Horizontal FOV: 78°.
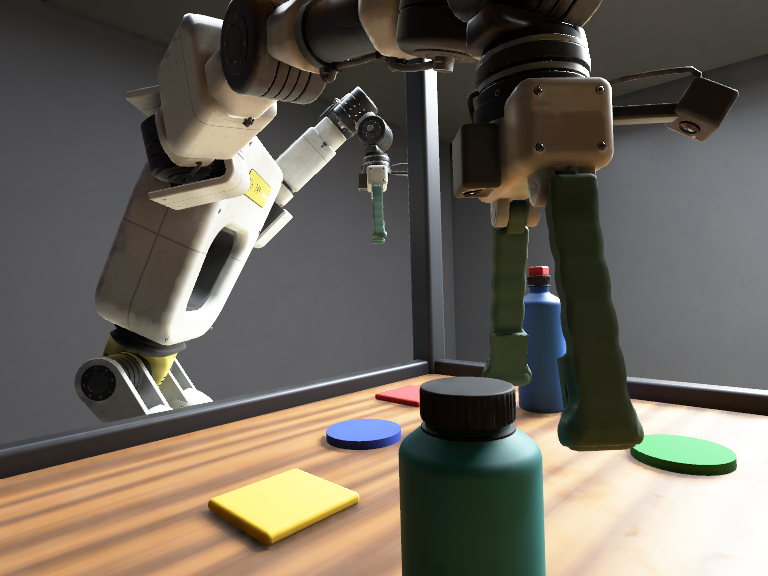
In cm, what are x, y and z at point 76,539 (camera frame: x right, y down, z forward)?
(-22.7, 18.5, 34.8)

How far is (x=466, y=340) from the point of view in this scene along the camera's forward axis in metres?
6.292

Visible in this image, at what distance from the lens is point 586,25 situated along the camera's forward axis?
3580 millimetres

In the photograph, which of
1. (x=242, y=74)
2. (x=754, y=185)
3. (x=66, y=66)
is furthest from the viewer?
(x=754, y=185)

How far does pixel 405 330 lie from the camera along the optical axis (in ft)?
18.573

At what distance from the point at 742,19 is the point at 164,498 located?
4.814m

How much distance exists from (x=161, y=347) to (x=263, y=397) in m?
0.498

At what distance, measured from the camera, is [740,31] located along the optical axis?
3.733 meters

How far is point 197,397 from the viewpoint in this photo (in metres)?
1.203

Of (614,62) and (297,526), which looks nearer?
(297,526)

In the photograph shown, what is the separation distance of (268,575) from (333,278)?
458.9 centimetres

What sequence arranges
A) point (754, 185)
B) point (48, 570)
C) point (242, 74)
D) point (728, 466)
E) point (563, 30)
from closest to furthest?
point (563, 30)
point (48, 570)
point (728, 466)
point (242, 74)
point (754, 185)

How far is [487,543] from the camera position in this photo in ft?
0.621

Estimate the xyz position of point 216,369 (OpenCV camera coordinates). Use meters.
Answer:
(-1.386, 0.674, 3.907)

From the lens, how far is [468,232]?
20.470ft

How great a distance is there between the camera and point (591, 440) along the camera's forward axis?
19.6 centimetres

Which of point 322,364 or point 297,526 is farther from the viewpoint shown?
point 322,364

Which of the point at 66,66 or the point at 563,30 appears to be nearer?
the point at 563,30

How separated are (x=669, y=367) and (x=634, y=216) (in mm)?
1555

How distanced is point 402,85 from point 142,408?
13.882 ft

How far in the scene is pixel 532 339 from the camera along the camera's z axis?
64.9 cm

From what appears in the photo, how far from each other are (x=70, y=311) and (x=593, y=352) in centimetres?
368.6

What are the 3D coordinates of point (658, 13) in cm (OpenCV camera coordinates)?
(200.5, -200.5, 344.8)
